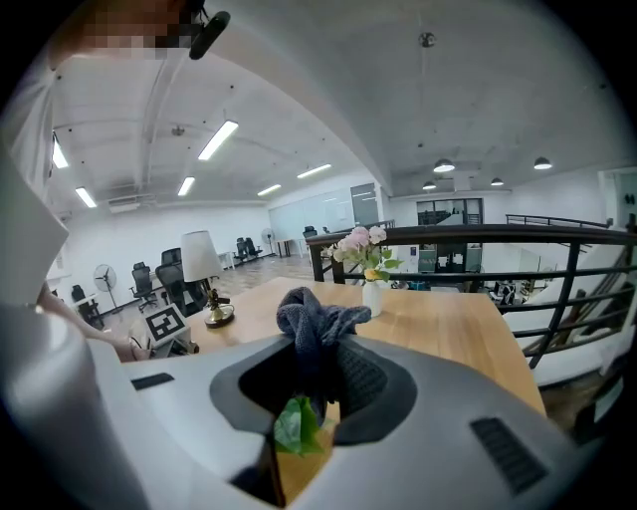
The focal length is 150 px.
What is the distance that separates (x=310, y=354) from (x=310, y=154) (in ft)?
16.457

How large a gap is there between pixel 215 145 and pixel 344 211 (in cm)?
390.7

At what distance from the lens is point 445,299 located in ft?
1.487

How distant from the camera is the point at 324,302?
61.5cm

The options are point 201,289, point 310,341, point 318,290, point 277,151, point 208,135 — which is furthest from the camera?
point 277,151

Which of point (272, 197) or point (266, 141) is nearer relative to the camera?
point (266, 141)

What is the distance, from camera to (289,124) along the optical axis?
256.4 centimetres

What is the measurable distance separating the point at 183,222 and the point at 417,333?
230.08 inches

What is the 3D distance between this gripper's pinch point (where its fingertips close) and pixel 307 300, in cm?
2.3

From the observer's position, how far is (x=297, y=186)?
210.25 inches

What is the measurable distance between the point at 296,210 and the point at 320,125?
3.081 metres

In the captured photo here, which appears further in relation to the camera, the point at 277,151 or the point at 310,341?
the point at 277,151

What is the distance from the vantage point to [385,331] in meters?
0.384

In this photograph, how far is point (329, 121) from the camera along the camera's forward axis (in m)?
1.168

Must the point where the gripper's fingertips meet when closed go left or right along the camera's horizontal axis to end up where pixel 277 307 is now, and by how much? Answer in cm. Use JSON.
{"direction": "left", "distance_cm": 17.1}

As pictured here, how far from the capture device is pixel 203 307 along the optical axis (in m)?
1.495

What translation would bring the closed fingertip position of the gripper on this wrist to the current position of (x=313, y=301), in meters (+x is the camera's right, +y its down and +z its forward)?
(0.003, -0.022, 0.000)

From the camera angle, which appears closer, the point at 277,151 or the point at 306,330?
the point at 306,330

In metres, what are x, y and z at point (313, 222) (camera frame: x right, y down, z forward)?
(-0.186, -1.276, 5.243)

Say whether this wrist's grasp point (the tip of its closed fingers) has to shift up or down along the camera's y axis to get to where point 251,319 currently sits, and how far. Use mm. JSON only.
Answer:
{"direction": "down", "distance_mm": 187}

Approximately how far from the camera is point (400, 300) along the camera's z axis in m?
0.523

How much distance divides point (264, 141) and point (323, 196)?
8.440 ft

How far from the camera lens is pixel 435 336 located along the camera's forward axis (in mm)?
313

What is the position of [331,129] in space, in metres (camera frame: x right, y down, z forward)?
(0.147, -1.384, 1.324)

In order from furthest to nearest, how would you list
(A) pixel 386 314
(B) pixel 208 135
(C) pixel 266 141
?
1. (C) pixel 266 141
2. (B) pixel 208 135
3. (A) pixel 386 314

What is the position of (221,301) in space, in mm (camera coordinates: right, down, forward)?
(-392, 173, 535)

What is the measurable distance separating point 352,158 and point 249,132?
3141 mm
